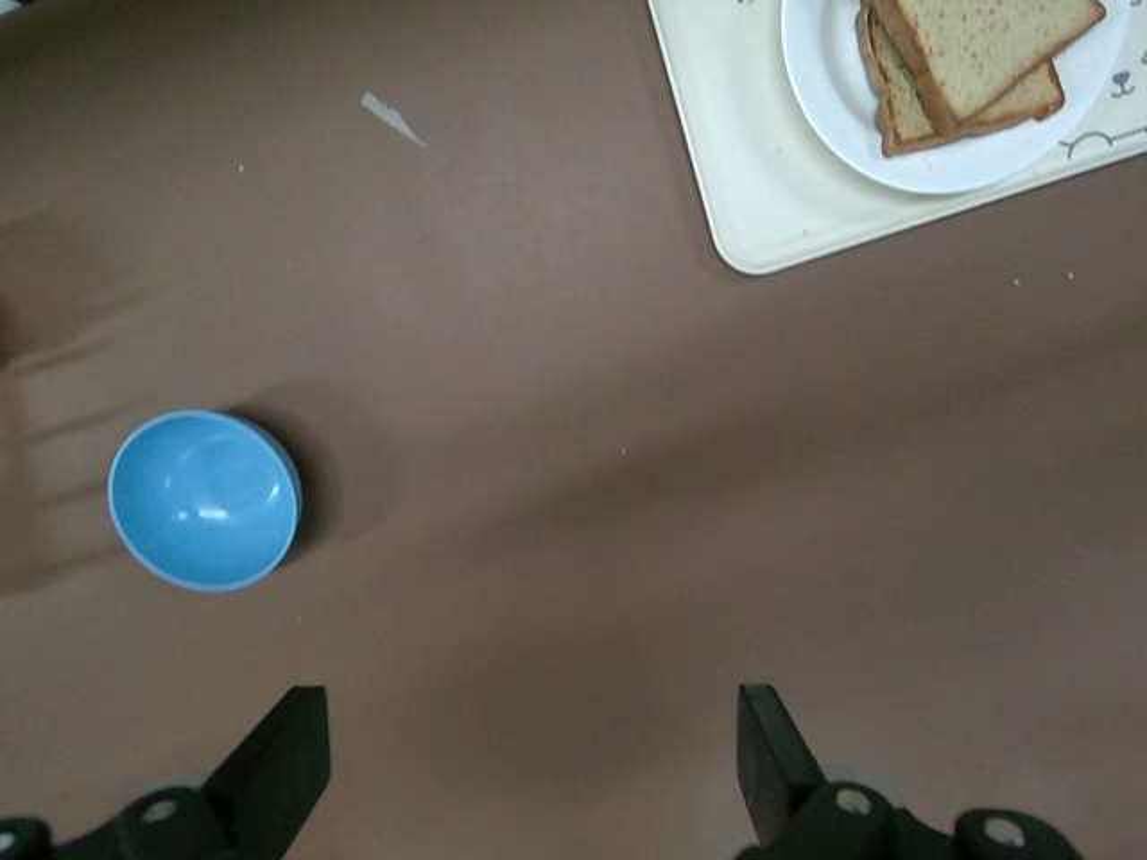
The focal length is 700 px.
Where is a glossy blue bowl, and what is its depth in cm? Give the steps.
Location: (205, 493)
Opposite edges: (204, 412), (204, 590)
Apparent span = 590 - 412 = 178 px
True span ≈ 13.2 cm
Distance = focal length * true span / apparent span = 700 * 13.2 / 178 = 51.9 cm
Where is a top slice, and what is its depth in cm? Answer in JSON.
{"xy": [965, 49], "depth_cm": 43.5}
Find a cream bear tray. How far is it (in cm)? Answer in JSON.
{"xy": [785, 205], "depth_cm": 50.2}
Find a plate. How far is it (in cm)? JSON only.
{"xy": [818, 27], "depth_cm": 48.1}
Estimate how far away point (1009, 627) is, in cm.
56.0
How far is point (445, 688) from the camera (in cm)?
58.0
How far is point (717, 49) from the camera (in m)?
0.482
